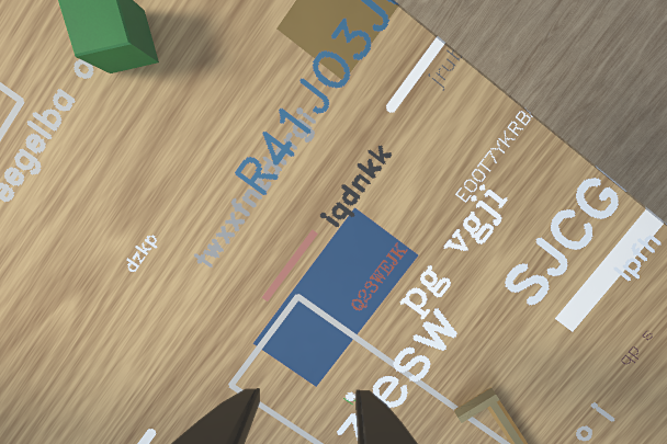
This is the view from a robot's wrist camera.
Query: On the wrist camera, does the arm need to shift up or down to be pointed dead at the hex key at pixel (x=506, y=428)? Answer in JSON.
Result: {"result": "down"}
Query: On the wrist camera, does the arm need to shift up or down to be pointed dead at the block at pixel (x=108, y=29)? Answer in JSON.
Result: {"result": "up"}
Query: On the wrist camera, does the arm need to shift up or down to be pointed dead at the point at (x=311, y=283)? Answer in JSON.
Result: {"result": "up"}
